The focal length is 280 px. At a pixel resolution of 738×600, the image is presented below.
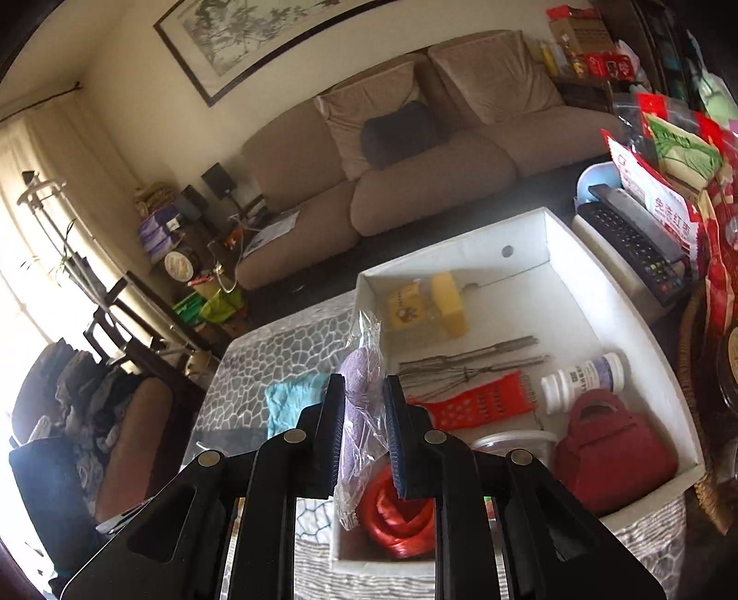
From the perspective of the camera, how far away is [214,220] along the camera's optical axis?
1.731m

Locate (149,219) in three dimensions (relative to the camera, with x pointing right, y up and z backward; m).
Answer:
(-1.445, 0.585, -1.458)

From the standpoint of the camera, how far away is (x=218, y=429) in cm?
50.5

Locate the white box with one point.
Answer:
(645,332)

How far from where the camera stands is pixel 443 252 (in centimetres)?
39.5

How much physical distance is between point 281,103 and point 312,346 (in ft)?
4.985

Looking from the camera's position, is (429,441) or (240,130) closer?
(429,441)

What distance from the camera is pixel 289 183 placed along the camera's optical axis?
4.688ft

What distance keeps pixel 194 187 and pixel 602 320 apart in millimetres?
2188

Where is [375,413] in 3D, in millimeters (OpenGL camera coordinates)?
(6, -48, -122)

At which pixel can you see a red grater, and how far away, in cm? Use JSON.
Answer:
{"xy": [480, 401], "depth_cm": 28.4}

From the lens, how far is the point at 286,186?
4.732 feet

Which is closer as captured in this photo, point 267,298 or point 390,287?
point 390,287

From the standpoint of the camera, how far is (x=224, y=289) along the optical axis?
1.320 m

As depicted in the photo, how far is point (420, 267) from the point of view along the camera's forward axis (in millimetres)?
414

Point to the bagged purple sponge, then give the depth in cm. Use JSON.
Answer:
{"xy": [361, 393], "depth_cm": 12.8}

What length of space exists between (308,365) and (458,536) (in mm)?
495

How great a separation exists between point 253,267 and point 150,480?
0.974 m

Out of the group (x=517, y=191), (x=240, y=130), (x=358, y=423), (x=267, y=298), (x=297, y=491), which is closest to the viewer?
(x=297, y=491)

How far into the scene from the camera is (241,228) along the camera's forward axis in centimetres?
129.8
